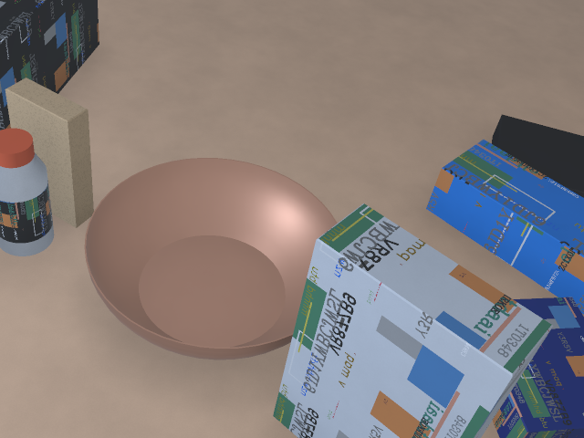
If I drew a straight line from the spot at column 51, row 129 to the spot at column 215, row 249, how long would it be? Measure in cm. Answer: 16.1 cm
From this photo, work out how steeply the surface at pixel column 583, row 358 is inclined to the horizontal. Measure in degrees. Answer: 0°
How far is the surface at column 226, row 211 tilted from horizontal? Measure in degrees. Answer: 44°
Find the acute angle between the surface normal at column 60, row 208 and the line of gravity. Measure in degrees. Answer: 90°
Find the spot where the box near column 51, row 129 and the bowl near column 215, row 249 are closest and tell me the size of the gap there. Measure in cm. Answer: 3.2 cm
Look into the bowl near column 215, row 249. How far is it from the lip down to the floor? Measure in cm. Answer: 5.2 cm
